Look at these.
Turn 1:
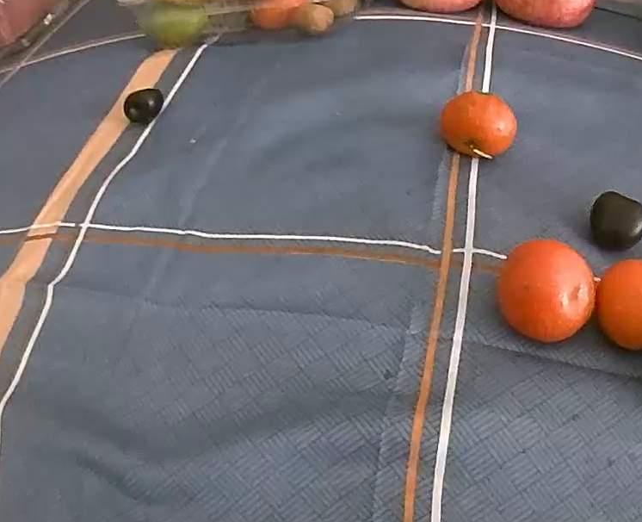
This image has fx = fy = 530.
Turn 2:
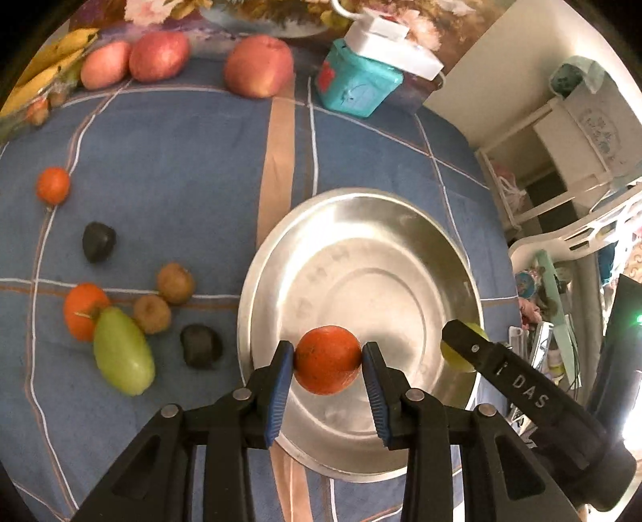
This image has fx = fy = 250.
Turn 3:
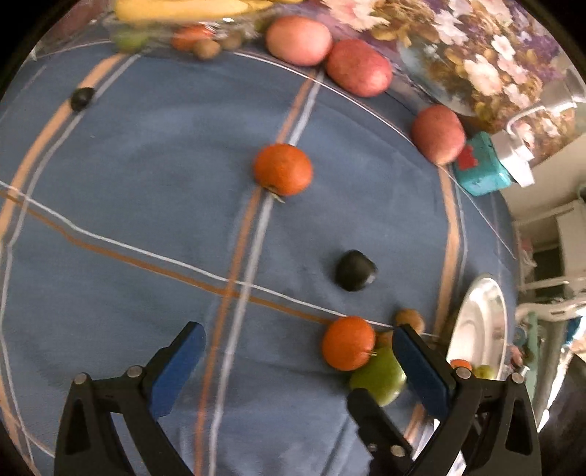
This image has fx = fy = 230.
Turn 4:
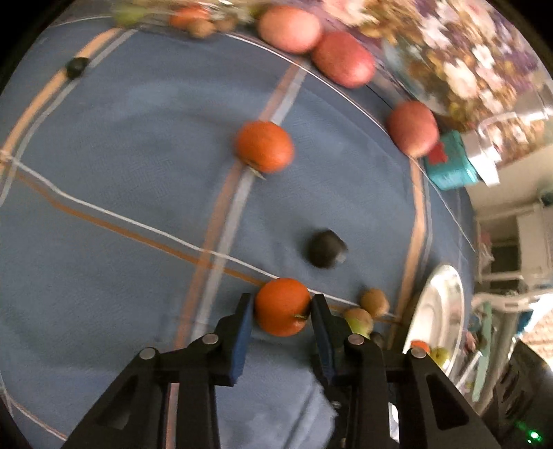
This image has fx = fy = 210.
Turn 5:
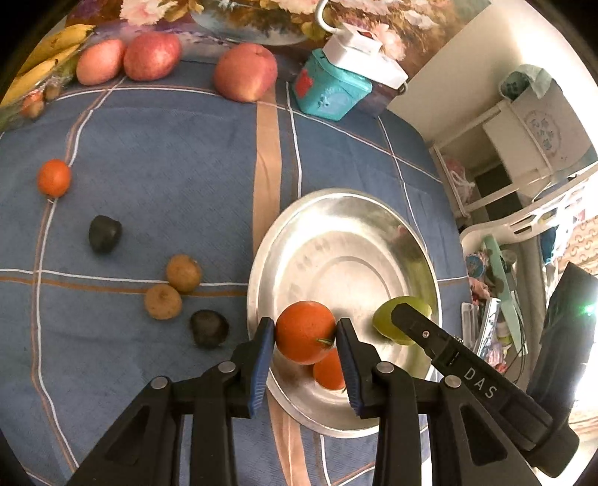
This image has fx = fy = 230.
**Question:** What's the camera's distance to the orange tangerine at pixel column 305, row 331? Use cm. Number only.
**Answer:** 11.6

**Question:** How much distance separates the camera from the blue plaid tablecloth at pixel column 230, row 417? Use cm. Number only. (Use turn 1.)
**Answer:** 19.9

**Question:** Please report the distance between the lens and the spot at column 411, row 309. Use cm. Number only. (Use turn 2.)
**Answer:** 22.5

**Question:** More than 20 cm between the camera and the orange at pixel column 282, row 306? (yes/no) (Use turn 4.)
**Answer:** No.

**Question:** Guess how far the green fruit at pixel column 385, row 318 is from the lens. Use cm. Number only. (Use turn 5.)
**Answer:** 21.1

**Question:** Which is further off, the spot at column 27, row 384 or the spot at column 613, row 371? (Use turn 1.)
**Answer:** spot at column 27, row 384

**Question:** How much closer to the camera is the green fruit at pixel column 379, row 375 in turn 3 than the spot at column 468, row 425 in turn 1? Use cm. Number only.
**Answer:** 5.8

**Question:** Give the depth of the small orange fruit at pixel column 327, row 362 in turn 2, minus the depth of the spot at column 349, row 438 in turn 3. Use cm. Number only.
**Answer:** -3.0

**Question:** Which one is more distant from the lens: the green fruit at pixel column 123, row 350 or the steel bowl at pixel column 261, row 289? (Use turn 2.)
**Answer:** steel bowl

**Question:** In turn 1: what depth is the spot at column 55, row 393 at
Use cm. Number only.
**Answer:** 22.0

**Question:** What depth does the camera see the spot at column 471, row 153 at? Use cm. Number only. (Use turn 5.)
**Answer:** 53.3

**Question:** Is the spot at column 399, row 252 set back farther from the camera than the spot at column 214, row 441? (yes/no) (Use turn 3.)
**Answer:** Yes.

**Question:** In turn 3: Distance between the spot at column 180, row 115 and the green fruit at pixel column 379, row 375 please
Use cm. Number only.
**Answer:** 23.5

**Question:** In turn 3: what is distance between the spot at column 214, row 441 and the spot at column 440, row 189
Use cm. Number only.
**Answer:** 34.0

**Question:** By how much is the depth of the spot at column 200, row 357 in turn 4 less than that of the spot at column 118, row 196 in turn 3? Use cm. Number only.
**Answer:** 4.6

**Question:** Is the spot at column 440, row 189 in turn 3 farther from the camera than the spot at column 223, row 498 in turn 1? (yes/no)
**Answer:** Yes.

